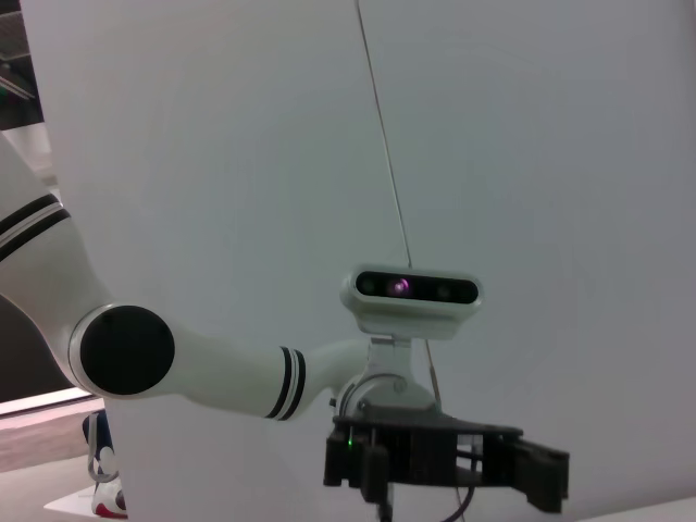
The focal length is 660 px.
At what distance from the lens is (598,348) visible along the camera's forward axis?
778mm

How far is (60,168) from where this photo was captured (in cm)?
76.6

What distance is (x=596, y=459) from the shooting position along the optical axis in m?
0.778

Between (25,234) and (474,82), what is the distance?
534 mm

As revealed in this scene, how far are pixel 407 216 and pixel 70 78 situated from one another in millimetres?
421

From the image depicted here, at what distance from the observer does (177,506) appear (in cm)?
78.1

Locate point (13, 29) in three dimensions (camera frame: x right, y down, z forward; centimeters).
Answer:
(-162.2, -110.7, 315.2)

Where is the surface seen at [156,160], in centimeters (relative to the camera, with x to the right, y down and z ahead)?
(-23.2, -11.9, 77.0)

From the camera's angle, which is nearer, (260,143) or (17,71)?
(260,143)

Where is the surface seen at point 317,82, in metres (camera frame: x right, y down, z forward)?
(-0.045, -0.212, 0.774)

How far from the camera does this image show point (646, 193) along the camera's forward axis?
30.69 inches

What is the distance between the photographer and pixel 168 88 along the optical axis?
0.770 metres

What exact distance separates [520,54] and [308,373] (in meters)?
0.474

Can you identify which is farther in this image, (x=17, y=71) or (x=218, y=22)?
(x=17, y=71)

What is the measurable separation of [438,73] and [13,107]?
11.575 feet

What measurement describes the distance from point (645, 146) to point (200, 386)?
1.934 ft

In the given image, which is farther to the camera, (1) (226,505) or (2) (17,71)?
(2) (17,71)

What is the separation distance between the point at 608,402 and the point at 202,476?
48.3 cm

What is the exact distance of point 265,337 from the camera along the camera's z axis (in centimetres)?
77.6

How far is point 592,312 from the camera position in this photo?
778 mm

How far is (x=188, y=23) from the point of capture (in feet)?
2.525
